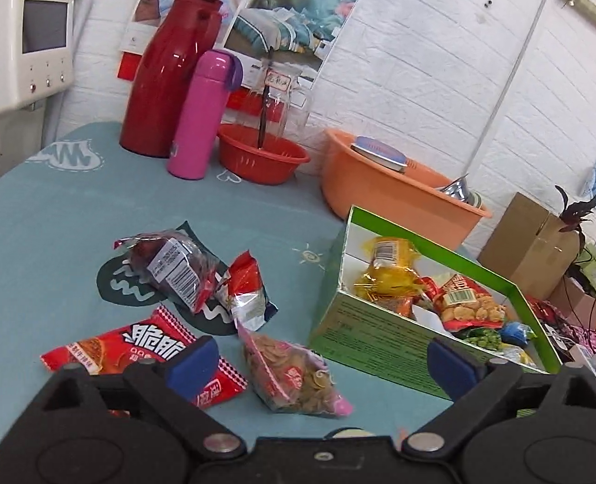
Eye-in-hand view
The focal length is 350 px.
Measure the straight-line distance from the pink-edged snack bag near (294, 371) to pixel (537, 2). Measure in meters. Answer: 0.998
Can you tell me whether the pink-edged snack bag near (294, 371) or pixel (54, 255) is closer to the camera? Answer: pink-edged snack bag near (294, 371)
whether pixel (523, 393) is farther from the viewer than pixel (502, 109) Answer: Nope
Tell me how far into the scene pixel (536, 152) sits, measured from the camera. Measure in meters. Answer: 0.792
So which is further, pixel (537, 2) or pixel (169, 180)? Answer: pixel (537, 2)
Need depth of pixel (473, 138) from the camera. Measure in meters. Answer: 0.756
